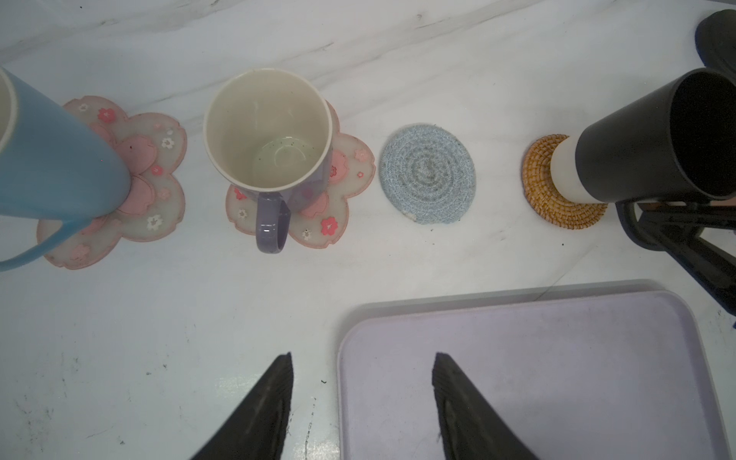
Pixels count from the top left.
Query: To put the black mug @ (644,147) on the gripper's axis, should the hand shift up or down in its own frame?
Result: up
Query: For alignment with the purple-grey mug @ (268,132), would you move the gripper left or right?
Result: left
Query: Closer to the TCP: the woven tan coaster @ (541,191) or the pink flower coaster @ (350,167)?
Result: the pink flower coaster
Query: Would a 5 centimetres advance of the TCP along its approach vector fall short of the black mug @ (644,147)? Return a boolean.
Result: true
